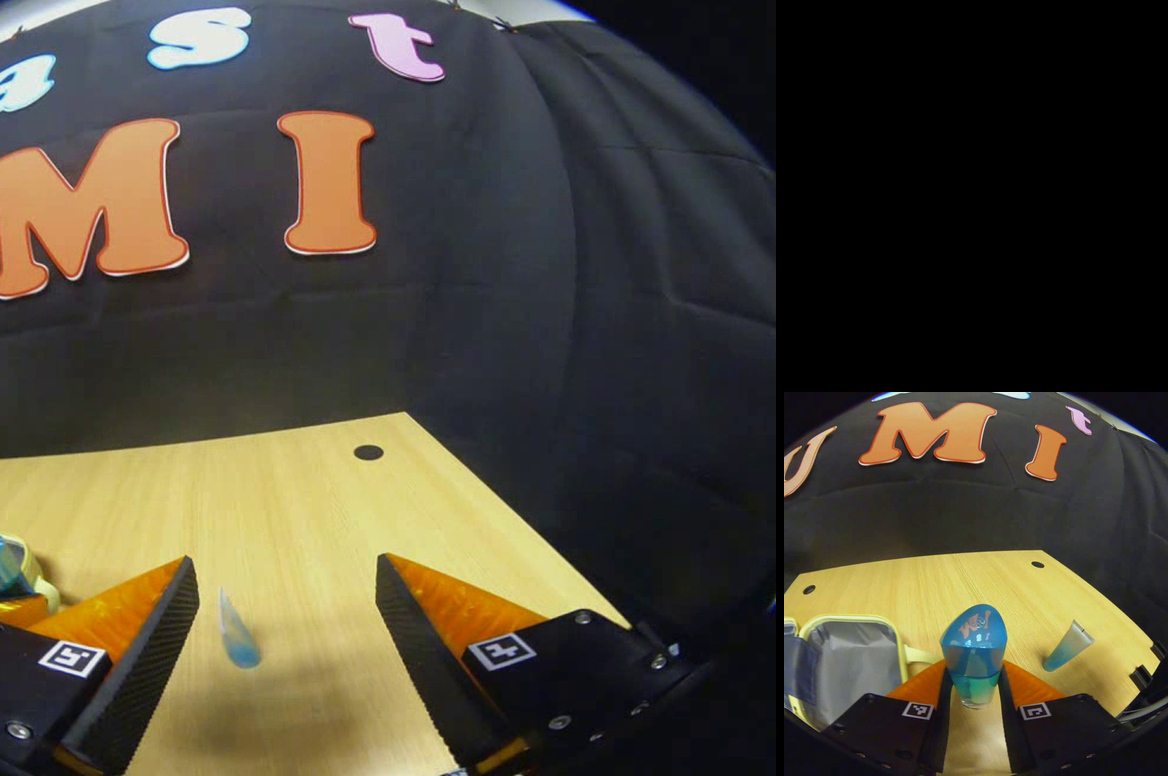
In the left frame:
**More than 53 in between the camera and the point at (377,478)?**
No.

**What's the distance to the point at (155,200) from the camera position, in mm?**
447 mm.

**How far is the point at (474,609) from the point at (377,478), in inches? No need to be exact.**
19 in.

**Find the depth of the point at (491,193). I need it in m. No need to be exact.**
0.69 m.

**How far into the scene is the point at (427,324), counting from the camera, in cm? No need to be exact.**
76 cm.

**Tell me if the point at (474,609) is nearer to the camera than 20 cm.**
Yes.

